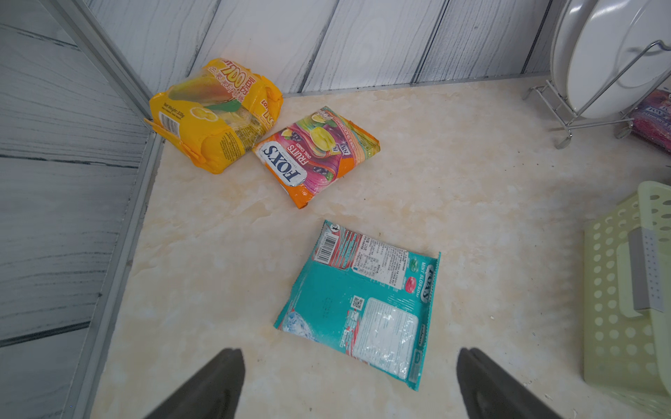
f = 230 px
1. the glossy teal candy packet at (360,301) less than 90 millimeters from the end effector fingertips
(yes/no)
No
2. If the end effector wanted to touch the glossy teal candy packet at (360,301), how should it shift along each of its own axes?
Right by 18 millimeters, down by 103 millimeters, forward by 133 millimeters
